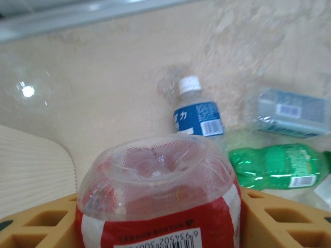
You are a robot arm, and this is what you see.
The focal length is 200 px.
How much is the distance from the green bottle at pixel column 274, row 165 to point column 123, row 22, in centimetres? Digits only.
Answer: 32.4
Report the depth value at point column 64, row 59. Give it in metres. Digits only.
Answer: 0.334
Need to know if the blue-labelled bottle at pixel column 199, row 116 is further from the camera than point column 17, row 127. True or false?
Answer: false
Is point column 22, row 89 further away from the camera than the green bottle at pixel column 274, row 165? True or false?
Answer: true
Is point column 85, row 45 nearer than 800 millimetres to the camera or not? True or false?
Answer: true
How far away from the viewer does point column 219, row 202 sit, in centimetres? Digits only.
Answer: 6.1
